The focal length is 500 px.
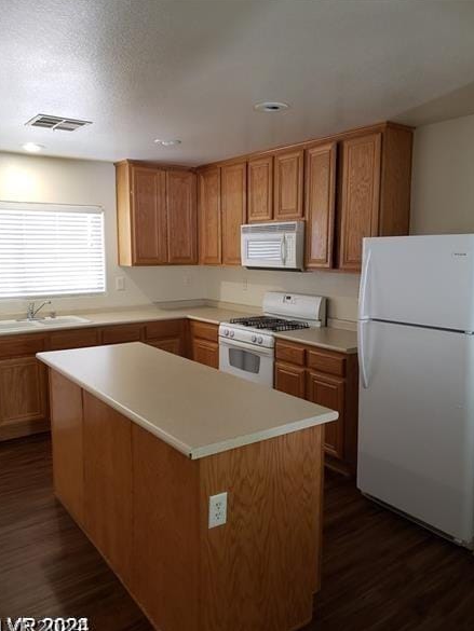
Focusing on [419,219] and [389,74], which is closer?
[389,74]

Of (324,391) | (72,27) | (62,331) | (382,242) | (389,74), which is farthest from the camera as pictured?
(62,331)

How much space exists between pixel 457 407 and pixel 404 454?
18.4 inches

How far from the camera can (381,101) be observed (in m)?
2.91

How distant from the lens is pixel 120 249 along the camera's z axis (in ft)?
16.7

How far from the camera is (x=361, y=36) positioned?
202cm

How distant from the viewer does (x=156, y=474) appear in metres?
1.98

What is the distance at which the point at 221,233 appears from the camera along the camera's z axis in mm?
4961

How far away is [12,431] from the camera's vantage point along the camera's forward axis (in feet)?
13.4

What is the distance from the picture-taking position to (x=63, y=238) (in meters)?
4.80

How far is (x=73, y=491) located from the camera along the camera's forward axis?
2839mm

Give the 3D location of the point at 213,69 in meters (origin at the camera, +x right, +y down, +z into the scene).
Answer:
(-0.11, -1.16, 2.39)

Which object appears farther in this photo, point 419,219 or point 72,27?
point 419,219

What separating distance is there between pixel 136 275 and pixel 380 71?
11.3 ft

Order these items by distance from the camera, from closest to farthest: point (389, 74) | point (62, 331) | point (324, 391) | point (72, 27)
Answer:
point (72, 27) < point (389, 74) < point (324, 391) < point (62, 331)

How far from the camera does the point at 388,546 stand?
2684mm

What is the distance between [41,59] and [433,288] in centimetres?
219

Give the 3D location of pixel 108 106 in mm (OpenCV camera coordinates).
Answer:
(-757, -1233, 2977)

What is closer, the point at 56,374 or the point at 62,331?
the point at 56,374

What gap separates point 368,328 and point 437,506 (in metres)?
1.04

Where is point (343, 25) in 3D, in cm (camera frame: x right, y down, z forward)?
(41, -110, 193)

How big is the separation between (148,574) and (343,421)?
176cm

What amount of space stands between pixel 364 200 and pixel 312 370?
4.13 feet
